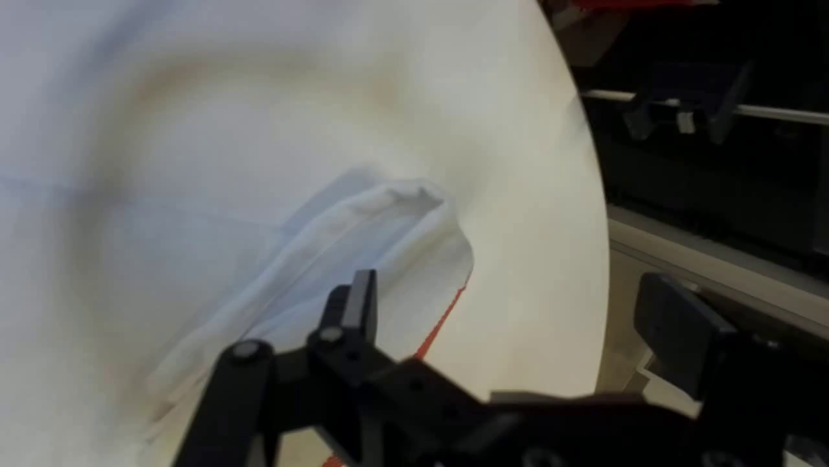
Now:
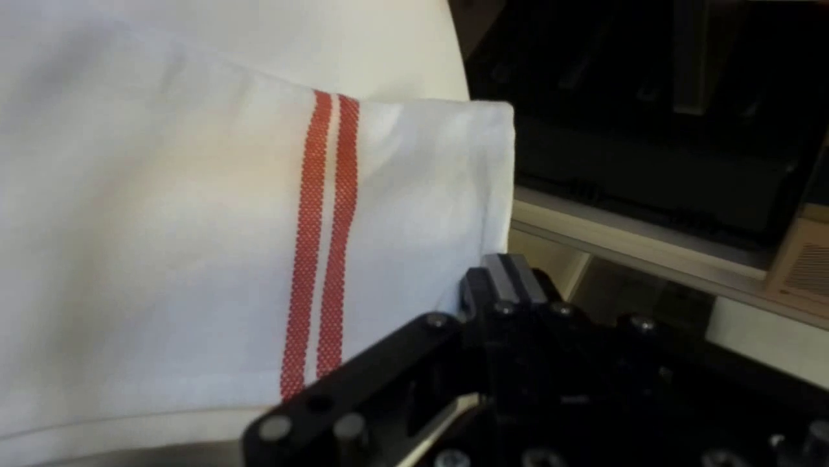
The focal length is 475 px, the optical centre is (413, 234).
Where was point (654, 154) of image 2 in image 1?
[790, 193]
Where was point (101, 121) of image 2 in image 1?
hidden
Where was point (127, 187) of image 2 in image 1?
hidden
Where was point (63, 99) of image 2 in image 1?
hidden
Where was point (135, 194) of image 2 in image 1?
hidden
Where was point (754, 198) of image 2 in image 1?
out of view
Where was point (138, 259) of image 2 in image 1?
hidden
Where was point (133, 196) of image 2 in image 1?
hidden
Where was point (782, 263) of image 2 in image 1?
out of view
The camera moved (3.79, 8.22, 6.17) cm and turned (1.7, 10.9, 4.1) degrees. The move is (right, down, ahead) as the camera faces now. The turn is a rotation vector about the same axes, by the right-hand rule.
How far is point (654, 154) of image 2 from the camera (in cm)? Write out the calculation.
Same point in image 1: (790, 193)
Lens distortion: small
With the camera's turn undone = (790, 193) rotated by (-1.7, -10.9, -4.1) degrees = (657, 190)
Disparity in y = 190 - 154 = 36 px
Pixels from centre = 190 - 234 = -44 px
Depth = (focal length · move down - pixels from centre · move ahead) / disparity = (475 · 8.22 - (-44) · 6.17) / 36 = (3904.5 - (-271.48)) / 36 = 4175.98 / 36 = 116.0 cm
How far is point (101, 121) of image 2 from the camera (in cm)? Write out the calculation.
Same point in image 1: hidden, so can't triangulate
Depth ≈ 14.3 cm
